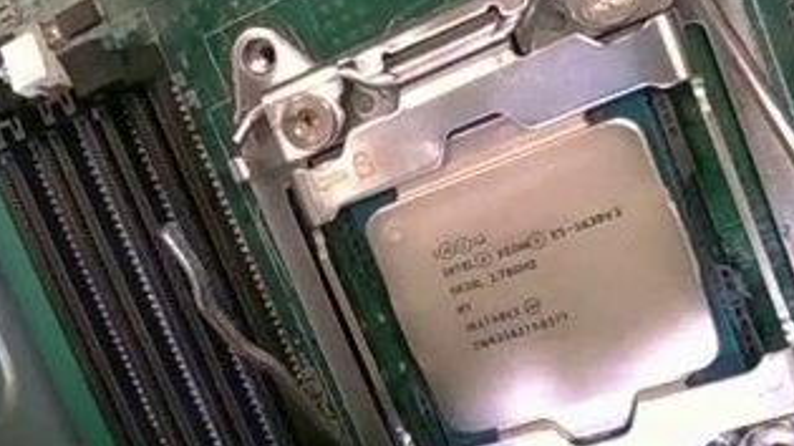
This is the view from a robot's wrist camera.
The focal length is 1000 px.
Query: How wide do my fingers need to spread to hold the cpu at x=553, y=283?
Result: approx. 4.4 centimeters
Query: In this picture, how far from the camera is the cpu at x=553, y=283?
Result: approx. 14.6 centimeters
